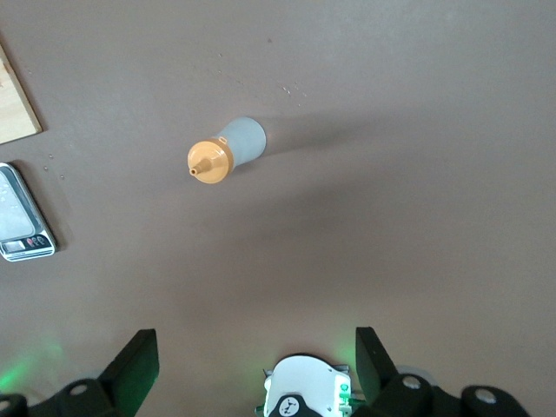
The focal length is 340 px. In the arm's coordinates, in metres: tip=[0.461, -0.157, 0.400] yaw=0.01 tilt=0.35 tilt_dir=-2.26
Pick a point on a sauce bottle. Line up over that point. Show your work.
Sauce bottle: pixel (226, 152)
Spot straight below the gripper: (329, 152)
Offset right in the image ≈ -0.110 m
Offset up in the image ≈ 0.030 m
Image right, in the arm's axes = (cos(yaw), sin(yaw)) = (cos(0.01), sin(0.01)) = (1.000, 0.010)
Image up, in the arm's axes = (-sin(yaw), cos(yaw)) = (-0.010, 1.000)
Move = offset right · image right + offset up · image up = -0.110 · (1.000, 0.010) + 0.030 · (-0.010, 1.000) = (-0.110, 0.029) m
New position = tip + move = (0.461, -0.157) + (-0.110, 0.029) = (0.351, -0.128) m
Length of the move = √((-0.110)² + 0.029²) = 0.114 m
Lined up before the move (within 0.02 m)? 0.114 ≥ 0.02, so no
